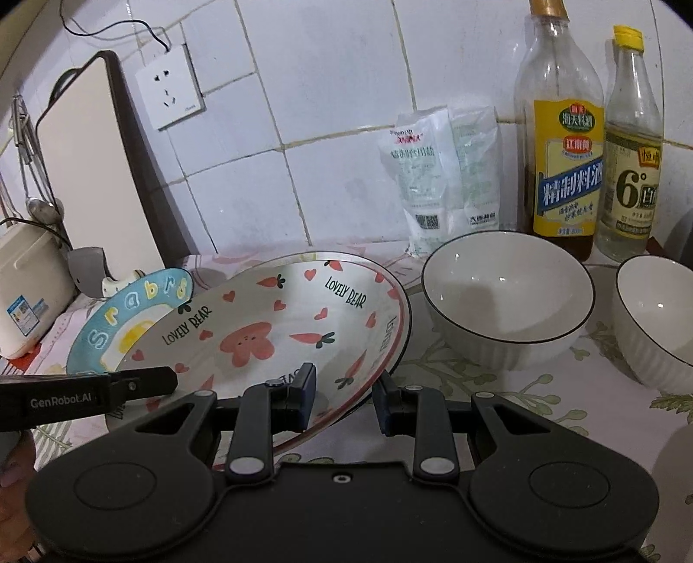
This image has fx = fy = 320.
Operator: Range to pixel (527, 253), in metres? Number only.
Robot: 0.217
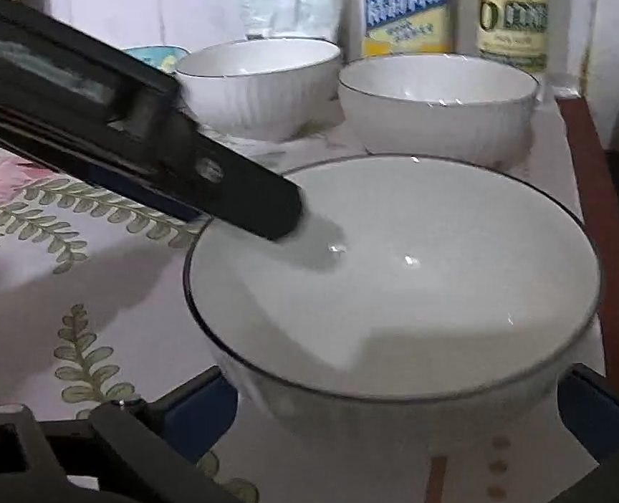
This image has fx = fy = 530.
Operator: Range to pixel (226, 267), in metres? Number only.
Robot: 0.160
